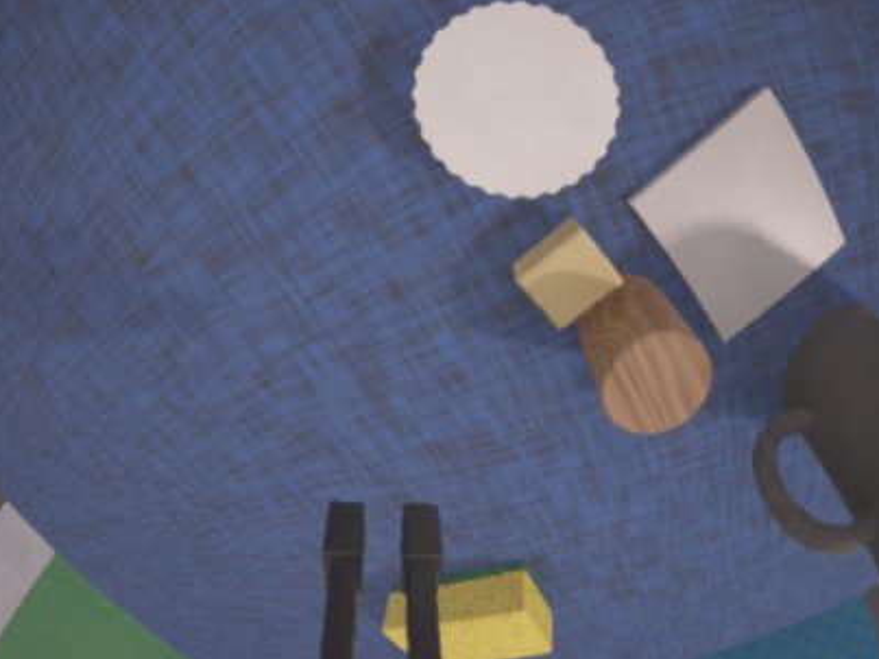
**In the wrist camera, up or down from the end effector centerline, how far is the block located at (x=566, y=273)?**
4.8cm up

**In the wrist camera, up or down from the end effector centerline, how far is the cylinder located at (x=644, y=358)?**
3.3cm up

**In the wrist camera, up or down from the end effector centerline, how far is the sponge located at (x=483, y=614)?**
13.6cm down

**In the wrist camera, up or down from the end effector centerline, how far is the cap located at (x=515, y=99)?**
10.0cm up

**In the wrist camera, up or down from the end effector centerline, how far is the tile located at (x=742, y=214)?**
7.5cm up

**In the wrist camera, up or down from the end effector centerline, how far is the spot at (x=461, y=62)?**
11.0cm up

